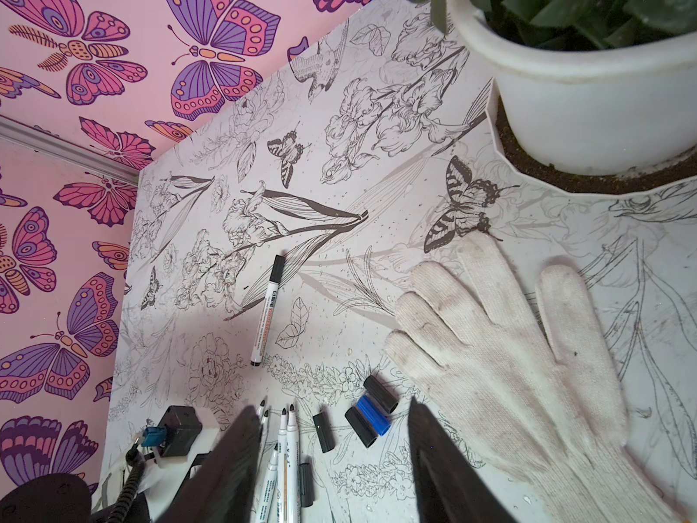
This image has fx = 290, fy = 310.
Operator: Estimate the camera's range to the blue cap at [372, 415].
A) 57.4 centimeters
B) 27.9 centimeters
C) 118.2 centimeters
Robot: B
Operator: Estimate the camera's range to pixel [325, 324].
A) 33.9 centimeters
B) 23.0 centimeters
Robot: A
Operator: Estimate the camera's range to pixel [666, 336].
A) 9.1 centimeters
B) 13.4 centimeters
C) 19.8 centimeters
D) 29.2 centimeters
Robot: C
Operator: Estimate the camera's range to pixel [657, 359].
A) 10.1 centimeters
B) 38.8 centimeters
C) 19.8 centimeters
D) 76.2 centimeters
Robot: C
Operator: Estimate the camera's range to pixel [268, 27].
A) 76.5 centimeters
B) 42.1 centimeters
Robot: B
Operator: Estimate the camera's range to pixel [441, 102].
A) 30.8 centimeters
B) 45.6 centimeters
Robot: A
